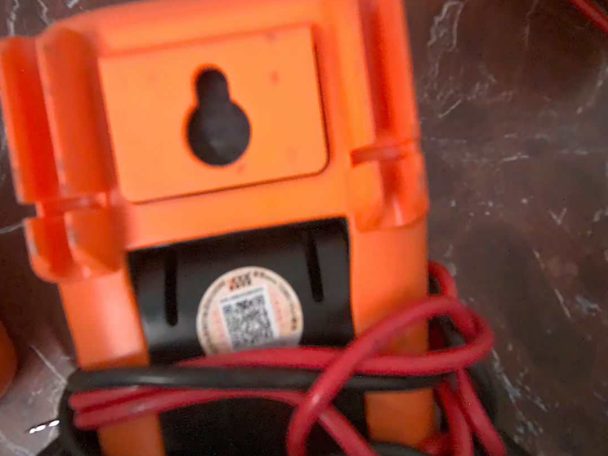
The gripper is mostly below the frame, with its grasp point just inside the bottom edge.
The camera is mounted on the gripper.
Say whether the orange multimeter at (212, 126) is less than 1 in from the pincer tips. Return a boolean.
False
